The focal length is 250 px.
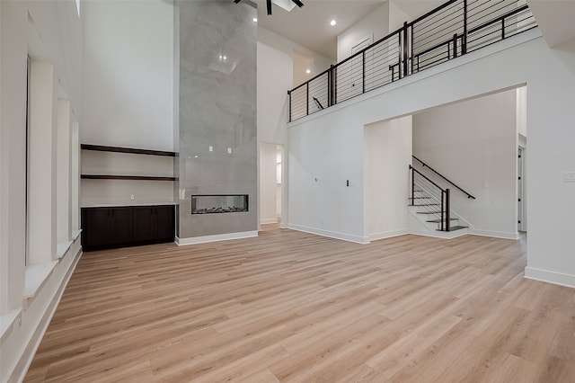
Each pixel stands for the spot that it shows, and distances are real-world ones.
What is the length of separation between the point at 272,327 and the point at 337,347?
548 millimetres

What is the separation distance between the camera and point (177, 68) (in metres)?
5.55

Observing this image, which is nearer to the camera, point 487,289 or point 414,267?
point 487,289

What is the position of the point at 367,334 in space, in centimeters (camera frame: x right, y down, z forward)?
(63, 112, 198)

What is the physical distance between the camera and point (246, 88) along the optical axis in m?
6.32

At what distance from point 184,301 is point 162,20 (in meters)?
6.39

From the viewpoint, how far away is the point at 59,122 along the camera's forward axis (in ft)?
10.6

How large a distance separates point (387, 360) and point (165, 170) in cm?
574

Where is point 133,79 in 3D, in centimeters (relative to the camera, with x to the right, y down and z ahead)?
(-342, -248, 562)

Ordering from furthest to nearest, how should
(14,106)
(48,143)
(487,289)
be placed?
(487,289) → (48,143) → (14,106)

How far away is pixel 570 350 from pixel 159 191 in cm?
650

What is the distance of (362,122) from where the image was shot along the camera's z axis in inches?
214

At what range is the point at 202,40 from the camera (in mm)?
5711

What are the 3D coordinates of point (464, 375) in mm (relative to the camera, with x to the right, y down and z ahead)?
(1078, 1116, 1539)

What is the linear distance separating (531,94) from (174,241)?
6.54 metres

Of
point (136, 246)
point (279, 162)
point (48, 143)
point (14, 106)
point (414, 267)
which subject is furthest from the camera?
point (279, 162)

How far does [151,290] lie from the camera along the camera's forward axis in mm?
2869

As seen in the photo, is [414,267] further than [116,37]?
No

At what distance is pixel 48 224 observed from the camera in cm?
234

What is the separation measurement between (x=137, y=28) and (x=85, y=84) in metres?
1.73

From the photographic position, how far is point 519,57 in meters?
3.28

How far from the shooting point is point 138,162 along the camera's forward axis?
563 centimetres

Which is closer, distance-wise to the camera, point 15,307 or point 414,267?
point 15,307
